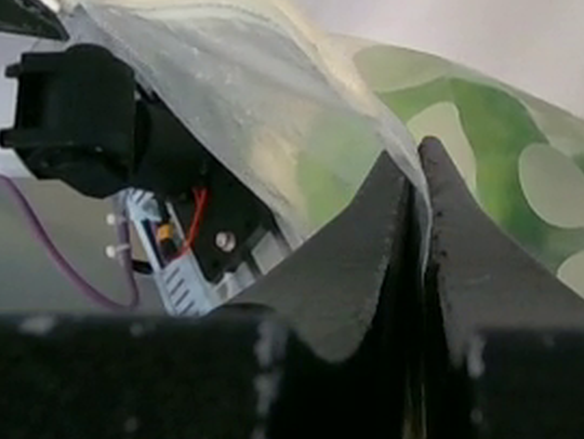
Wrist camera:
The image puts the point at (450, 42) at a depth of 52 cm.
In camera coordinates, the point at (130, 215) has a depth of 71 cm.
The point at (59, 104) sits 58 cm from the camera.
